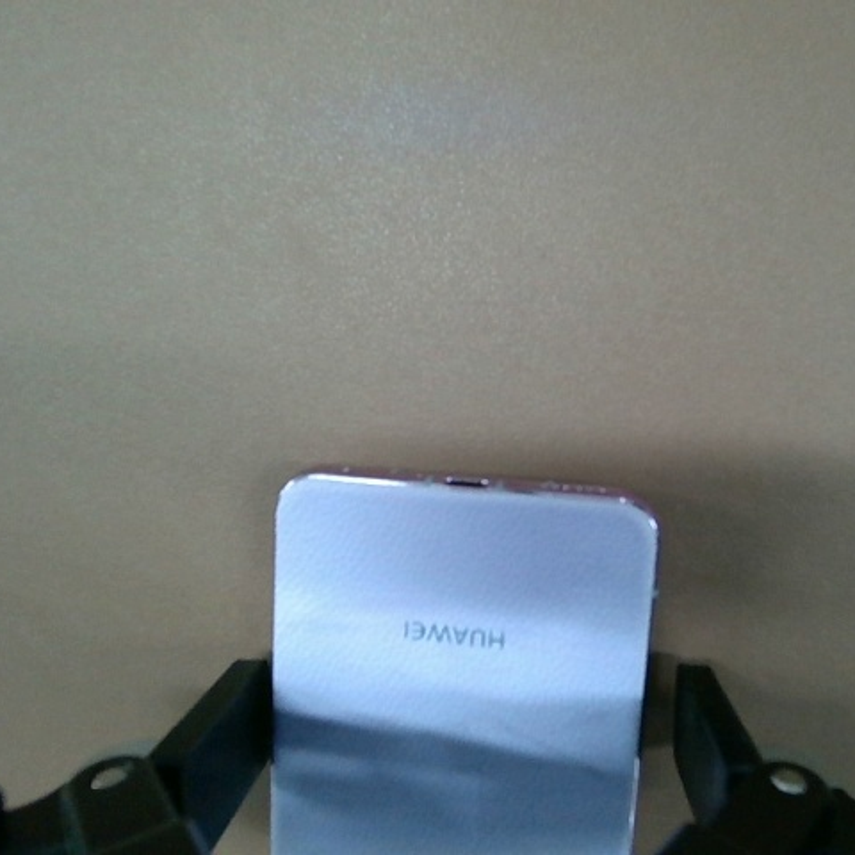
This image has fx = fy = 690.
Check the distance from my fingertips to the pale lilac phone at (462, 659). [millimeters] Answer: About 34 mm.
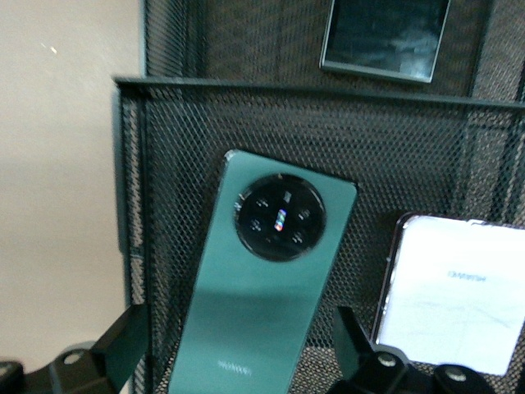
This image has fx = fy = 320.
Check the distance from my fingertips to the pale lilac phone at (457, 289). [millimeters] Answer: About 114 mm.
